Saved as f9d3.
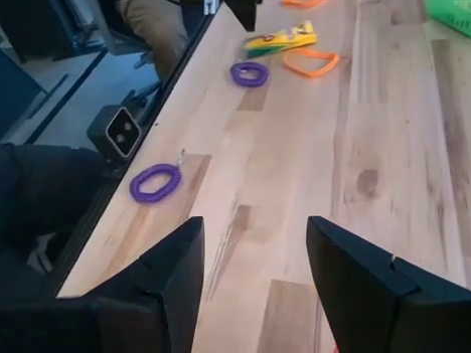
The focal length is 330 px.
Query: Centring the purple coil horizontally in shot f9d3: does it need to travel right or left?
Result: right
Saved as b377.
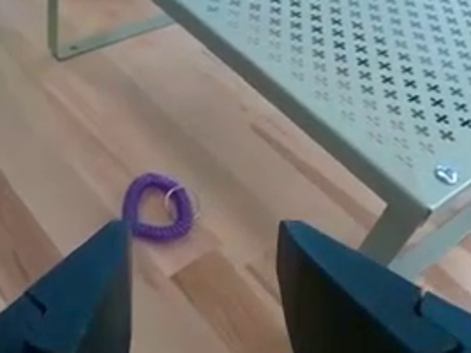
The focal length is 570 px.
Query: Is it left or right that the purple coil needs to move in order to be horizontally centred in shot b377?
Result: right
